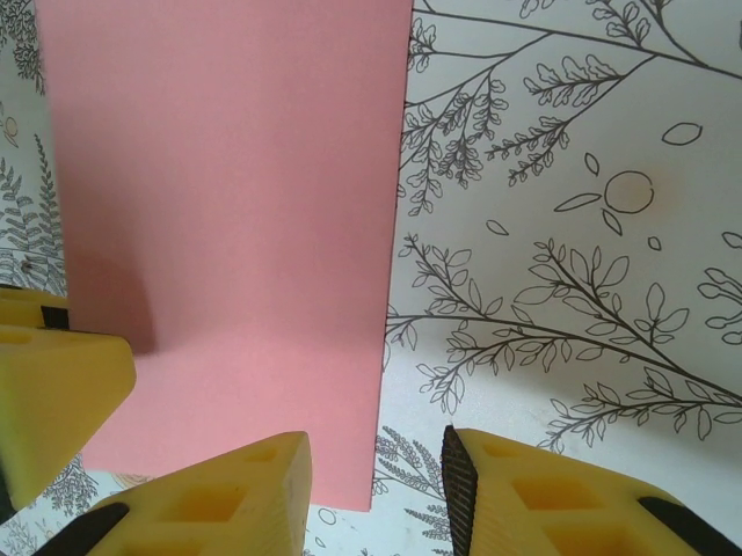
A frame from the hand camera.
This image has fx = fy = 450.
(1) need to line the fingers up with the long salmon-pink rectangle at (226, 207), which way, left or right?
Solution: Going by the photo, left.
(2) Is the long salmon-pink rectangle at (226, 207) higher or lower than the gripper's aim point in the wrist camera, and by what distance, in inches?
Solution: Move 1.4 in up.
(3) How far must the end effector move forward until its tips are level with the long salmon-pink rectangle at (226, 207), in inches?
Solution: Something like 2.2 in.
